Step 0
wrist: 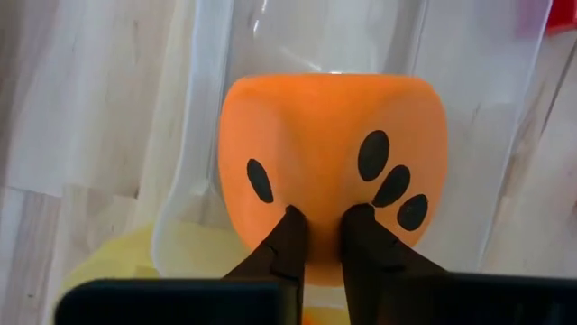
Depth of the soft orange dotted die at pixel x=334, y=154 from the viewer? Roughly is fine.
3 inches
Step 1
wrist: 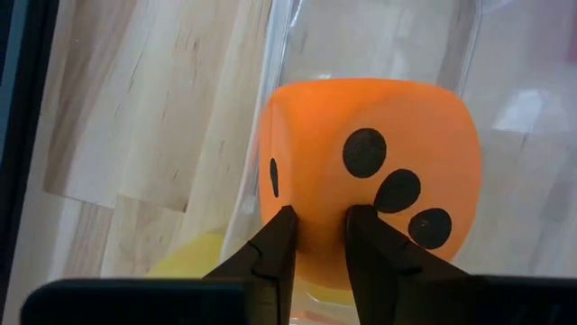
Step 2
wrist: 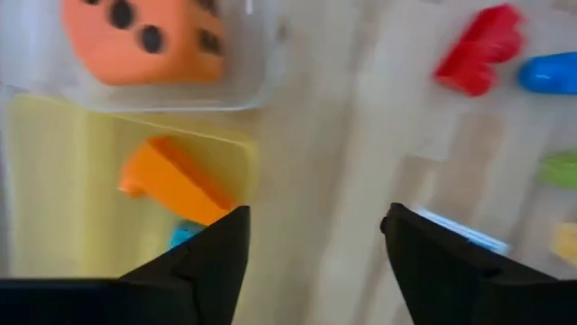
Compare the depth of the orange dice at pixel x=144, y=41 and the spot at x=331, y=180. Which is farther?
the spot at x=331, y=180
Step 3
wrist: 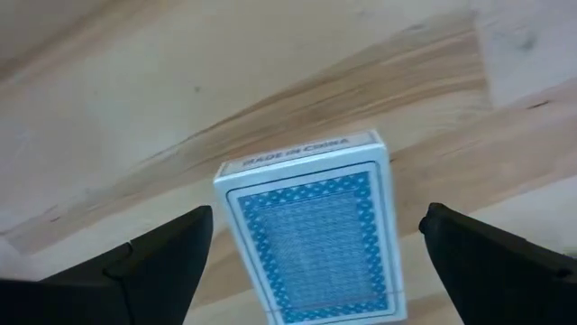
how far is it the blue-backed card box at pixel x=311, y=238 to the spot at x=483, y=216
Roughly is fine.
3 inches
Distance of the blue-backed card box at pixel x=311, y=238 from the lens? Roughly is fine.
5 inches
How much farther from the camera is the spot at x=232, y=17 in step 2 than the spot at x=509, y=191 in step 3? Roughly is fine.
5 inches
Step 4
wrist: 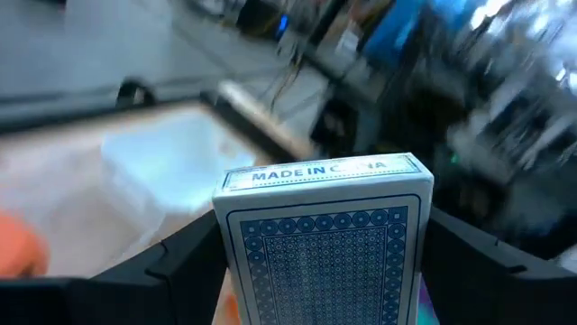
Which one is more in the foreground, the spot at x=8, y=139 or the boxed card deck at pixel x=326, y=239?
the boxed card deck at pixel x=326, y=239
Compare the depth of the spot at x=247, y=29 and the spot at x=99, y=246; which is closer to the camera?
the spot at x=99, y=246
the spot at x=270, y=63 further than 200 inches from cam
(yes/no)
no
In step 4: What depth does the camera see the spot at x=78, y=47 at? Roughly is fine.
82 inches
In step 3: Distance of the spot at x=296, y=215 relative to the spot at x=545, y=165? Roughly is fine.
4 inches
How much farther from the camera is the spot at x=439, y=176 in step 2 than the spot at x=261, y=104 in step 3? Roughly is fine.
6 inches
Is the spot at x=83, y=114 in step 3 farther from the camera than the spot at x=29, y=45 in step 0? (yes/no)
no
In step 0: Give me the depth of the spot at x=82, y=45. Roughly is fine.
6 inches
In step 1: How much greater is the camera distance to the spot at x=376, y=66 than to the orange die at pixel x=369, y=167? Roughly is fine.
3 inches
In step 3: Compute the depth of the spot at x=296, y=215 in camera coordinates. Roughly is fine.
5 inches
